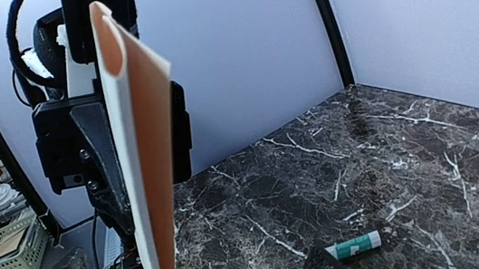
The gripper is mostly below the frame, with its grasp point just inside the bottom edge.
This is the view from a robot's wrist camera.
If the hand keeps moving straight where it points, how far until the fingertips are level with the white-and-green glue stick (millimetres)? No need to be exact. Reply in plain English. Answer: Approximately 181 millimeters.
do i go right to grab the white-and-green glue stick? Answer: yes
